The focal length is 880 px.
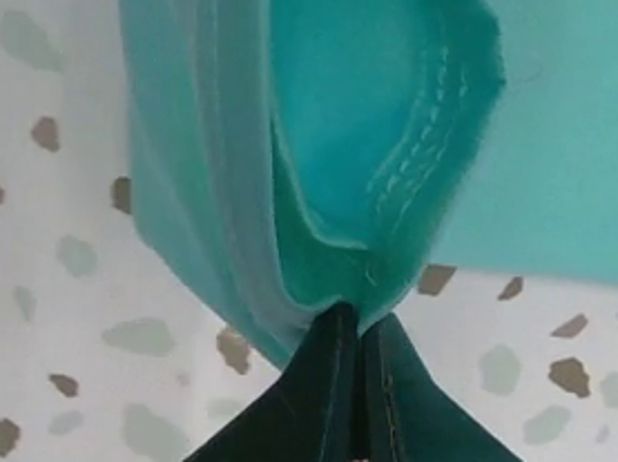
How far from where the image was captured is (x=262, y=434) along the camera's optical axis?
9.2 cm

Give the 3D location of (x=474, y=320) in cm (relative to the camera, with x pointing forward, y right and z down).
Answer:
(29.4, 5.6, 3.0)

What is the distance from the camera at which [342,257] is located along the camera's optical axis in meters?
0.155

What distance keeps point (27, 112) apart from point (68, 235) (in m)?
0.037

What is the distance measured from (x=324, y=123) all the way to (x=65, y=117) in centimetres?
11.6

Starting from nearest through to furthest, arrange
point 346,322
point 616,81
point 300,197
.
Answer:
point 346,322 < point 300,197 < point 616,81

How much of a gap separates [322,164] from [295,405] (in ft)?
0.223

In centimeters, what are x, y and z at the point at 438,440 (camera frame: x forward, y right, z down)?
(8.9, 1.3, 2.1)

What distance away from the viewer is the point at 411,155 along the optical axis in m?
0.158

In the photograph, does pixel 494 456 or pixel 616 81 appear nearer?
pixel 494 456

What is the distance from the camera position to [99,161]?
0.847 feet

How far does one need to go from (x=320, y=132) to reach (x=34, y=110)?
12.0 cm

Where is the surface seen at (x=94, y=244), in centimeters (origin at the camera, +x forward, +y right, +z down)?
(26.5, -6.3, 0.4)

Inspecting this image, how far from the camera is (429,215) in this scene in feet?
0.520

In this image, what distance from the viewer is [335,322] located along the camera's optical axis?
13.5 cm

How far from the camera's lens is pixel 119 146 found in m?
0.258

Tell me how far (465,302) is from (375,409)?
0.197 meters

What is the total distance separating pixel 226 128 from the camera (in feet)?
0.463

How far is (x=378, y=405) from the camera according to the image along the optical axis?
10.1 centimetres

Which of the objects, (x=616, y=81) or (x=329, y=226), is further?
(x=616, y=81)

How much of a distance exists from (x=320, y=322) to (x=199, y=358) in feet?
0.498

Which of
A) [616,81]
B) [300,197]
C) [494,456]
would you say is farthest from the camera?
[616,81]
